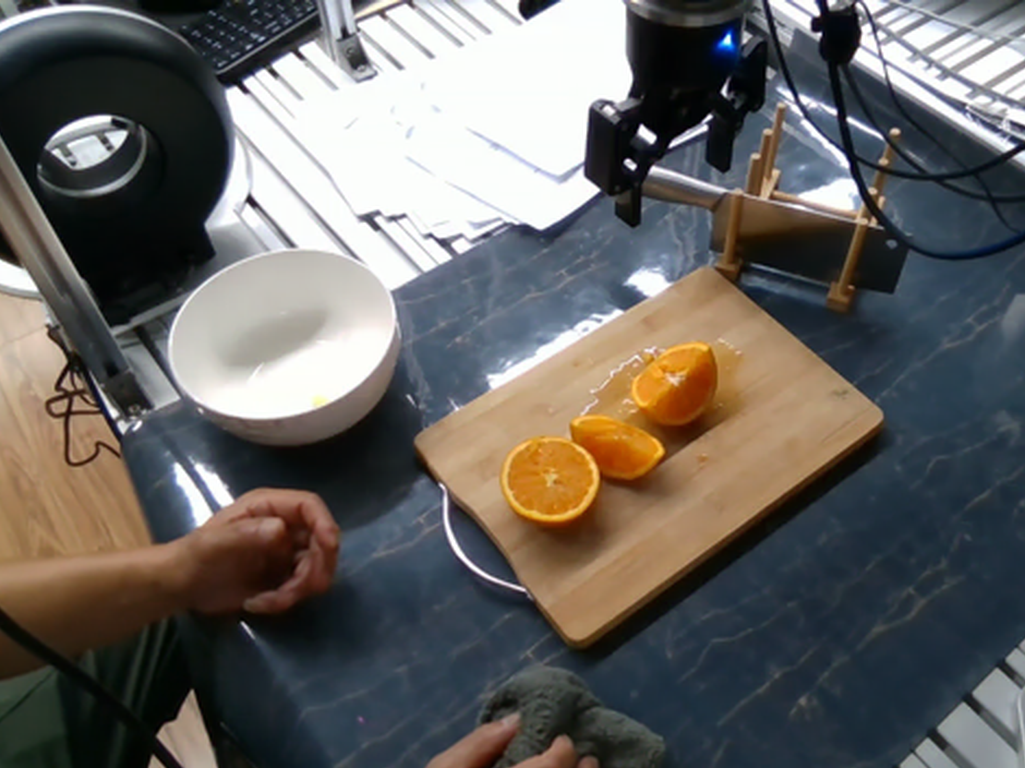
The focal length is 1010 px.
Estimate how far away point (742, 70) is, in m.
0.71
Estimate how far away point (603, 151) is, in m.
0.66
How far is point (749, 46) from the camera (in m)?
0.69
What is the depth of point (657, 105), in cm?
65.9
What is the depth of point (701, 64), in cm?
62.7
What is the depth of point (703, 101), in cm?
68.8
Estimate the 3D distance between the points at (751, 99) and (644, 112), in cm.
10.7
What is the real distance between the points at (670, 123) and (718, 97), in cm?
4.2
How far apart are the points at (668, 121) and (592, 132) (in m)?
0.05
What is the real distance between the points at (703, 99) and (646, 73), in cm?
6.0
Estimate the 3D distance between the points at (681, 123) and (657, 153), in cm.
2.5
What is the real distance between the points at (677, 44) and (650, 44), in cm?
1.8
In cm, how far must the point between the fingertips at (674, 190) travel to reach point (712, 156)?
4.4
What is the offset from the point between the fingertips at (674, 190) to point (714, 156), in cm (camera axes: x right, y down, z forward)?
3.0, -2.9, 1.3
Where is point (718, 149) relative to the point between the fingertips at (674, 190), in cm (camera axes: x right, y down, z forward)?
3.3, -3.2, 0.5
